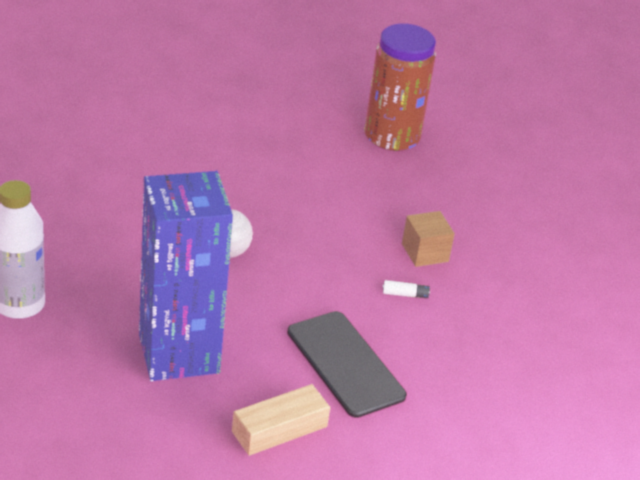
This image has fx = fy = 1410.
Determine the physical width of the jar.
Somewhere near 0.2 ft.
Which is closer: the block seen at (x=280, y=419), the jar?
The block is nearer.
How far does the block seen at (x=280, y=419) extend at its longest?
0.3 ft.
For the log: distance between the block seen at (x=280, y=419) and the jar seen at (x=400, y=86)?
1.7 ft
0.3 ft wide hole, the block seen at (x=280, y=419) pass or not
yes
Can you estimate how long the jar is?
It comes to about 0.5 ft.
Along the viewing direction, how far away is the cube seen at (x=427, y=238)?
I'd say 5.1 ft.
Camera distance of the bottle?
4.6 ft from the camera.
